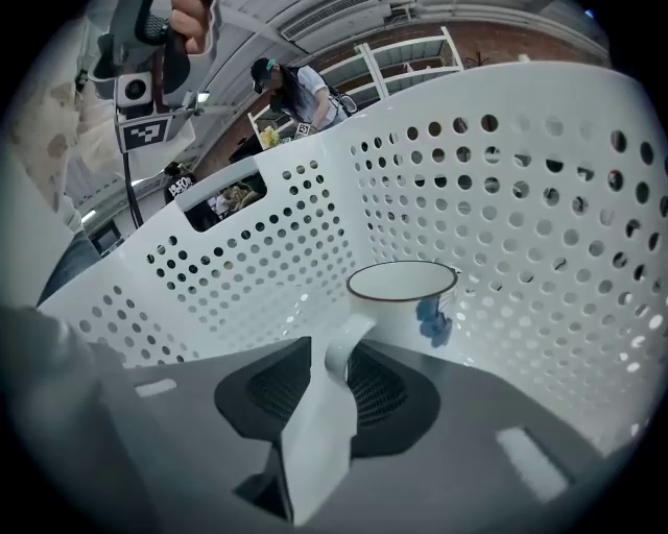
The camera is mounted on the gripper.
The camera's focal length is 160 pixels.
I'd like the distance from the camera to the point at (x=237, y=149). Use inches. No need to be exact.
Looks like 101 in.
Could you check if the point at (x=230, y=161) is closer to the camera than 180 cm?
no
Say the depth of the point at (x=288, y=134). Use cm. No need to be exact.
Roughly 221 cm from the viewpoint.
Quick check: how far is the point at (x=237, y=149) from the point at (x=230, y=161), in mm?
Close to 380 mm.
